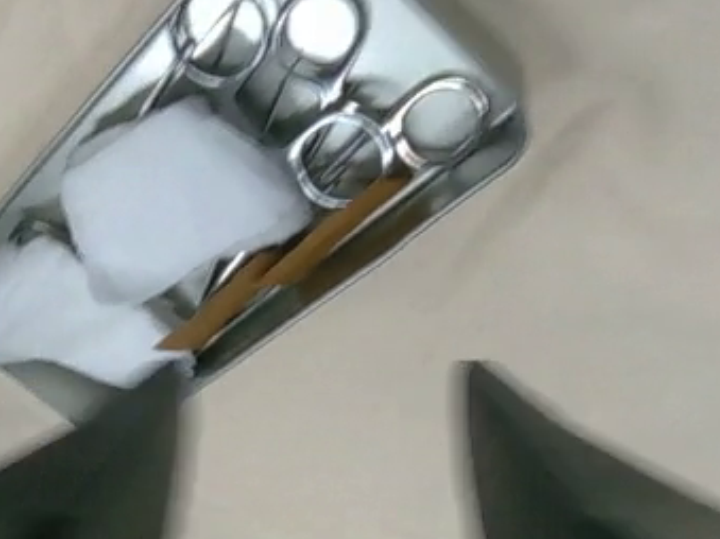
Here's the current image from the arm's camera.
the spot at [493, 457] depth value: 4.9 inches
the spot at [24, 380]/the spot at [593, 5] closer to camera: the spot at [593, 5]
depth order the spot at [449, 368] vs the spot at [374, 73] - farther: the spot at [449, 368]
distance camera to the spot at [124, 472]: 4.2 inches
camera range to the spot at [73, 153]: 10.1 inches
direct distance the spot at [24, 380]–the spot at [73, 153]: 3.7 inches
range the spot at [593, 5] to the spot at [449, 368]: 5.2 inches
